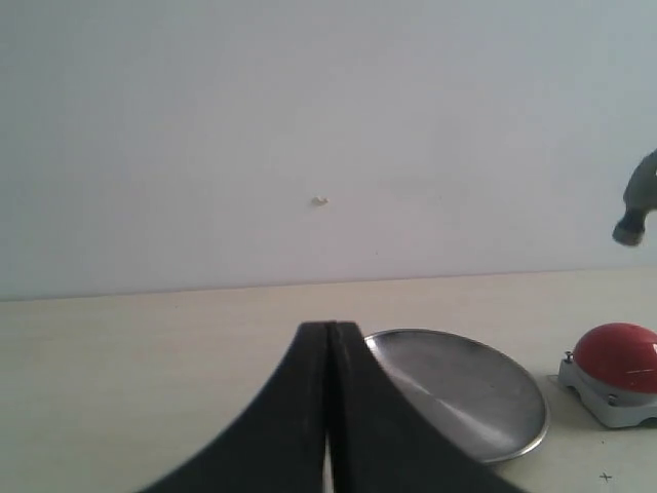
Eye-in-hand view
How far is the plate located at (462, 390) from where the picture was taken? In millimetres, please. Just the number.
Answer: 494
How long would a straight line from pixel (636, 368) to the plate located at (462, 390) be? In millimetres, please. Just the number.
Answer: 155
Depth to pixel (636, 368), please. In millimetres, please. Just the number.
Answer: 461
